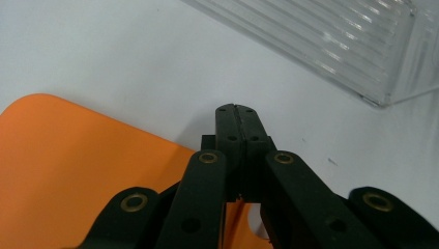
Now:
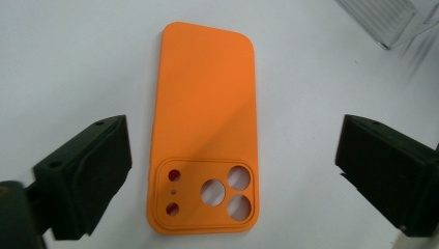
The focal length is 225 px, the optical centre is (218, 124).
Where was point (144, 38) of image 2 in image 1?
out of view
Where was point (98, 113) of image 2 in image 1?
out of view
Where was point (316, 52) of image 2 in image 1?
hidden
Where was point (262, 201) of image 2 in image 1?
out of view
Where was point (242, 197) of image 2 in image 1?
out of view
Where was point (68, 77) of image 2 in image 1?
out of view
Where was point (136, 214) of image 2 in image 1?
out of view
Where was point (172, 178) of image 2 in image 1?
out of view
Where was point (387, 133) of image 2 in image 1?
on the gripper
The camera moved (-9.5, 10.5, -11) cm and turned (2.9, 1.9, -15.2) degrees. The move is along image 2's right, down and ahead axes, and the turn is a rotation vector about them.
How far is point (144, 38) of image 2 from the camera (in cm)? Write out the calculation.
Same point in image 1: out of view, so can't triangulate
Estimated depth ≈ 17.5 cm
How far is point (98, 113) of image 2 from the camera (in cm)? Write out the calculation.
Same point in image 1: out of view, so can't triangulate
Estimated depth ≈ 15.2 cm
